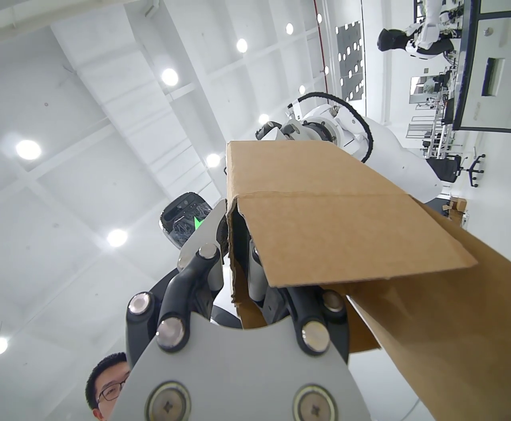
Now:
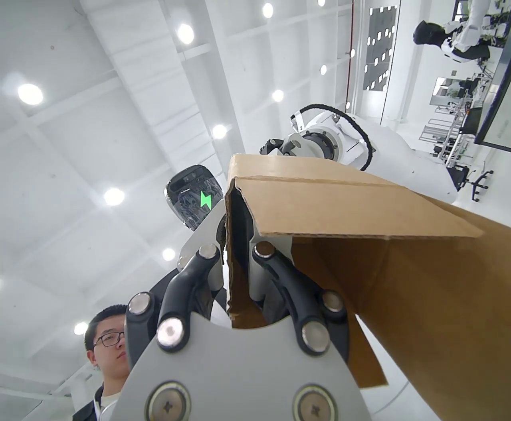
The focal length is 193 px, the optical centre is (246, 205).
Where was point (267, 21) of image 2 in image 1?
[243, 55]
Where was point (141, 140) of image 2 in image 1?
[139, 179]
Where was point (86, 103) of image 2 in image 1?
[83, 151]
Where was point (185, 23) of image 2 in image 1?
[169, 67]
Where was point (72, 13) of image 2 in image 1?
[62, 71]
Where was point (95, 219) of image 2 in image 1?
[100, 263]
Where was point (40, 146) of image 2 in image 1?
[41, 198]
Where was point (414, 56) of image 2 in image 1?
[385, 63]
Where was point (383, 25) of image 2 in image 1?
[351, 40]
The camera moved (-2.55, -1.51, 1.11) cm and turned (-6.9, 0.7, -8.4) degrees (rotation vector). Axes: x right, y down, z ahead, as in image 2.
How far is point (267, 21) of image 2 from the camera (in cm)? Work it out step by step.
Match in image 1: (243, 55)
Lens distortion: too large to triangulate
Depth by eye ≈ 345.7 cm
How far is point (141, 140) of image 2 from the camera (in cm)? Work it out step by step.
Match in image 1: (139, 179)
Lens distortion: small
Corrected for the turn = (139, 179) rotated by (6.9, -0.7, 8.4) degrees = (140, 138)
Shift in y = 138 - 140 = -2 px, too small to triangulate
Depth by eye ≈ 318.4 cm
